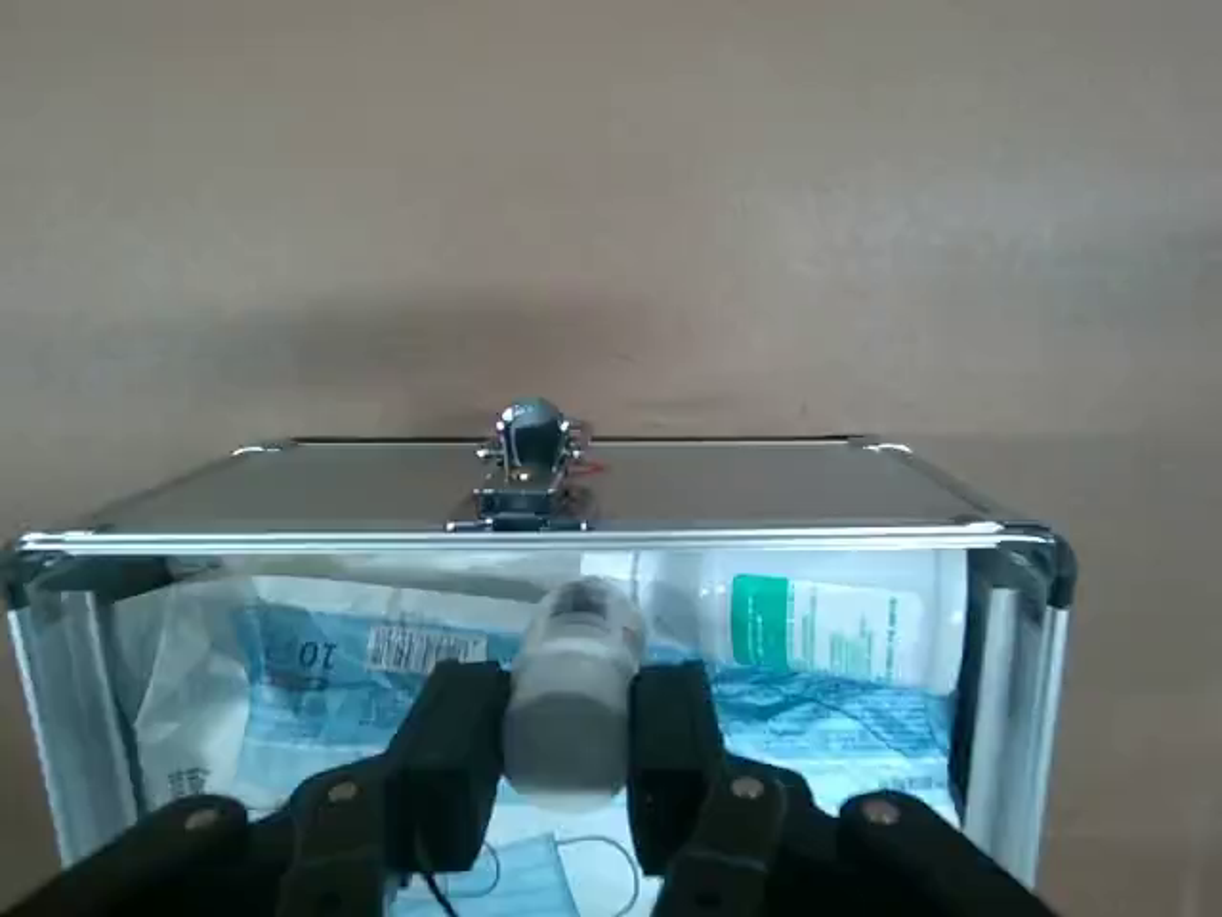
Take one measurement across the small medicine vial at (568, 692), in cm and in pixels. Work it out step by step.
True size ≈ 2.1 cm
Opposite edges: (512, 685), (628, 701)
Size in pixels = √((628 − 512)² + (701 − 685)²) = 117 px
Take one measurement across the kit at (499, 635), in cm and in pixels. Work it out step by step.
True size ≈ 25.1 cm
Opposite edges: (12, 626), (1064, 647)
Size in pixels = √((1064 − 12)² + (647 − 626)²) = 1052 px
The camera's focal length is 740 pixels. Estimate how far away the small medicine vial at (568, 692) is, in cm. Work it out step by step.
Distance from the camera = focal length × true size / size in pixels = 740 × 2.1 / 117 = 13.3 cm
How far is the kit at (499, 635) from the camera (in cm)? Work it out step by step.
Distance from the camera = focal length × true size / size in pixels = 740 × 25.1 / 1052 = 17.7 cm
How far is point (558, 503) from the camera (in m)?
0.18
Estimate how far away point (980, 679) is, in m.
0.18
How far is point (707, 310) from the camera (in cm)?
27.0
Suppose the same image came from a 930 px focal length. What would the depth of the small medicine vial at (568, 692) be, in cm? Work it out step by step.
Distance from the camera = focal length × true size / size in pixels = 930 × 2.1 / 117 = 16.7 cm
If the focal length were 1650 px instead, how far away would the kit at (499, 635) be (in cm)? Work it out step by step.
Distance from the camera = focal length × true size / size in pixels = 1650 × 25.1 / 1052 = 39.4 cm
